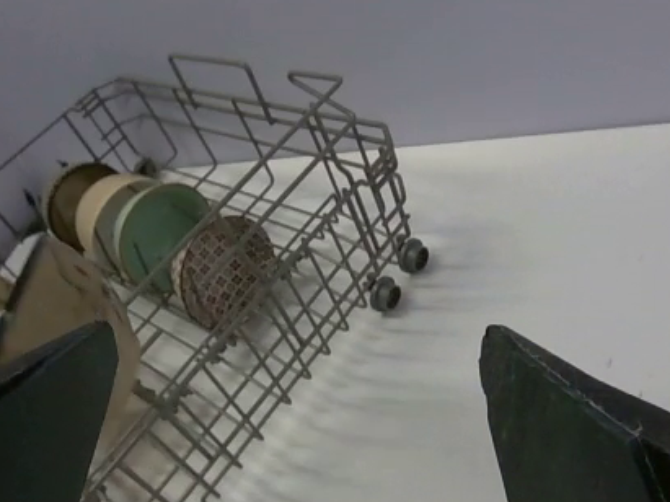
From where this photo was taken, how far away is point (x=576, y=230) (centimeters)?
62.4 cm.
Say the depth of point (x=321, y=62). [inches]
28.7 in.
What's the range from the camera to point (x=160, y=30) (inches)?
29.4 in.
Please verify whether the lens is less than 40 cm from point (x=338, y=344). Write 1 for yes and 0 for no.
0
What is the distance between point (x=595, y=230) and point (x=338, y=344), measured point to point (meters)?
0.270 m.
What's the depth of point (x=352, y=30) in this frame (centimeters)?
68.7 cm.
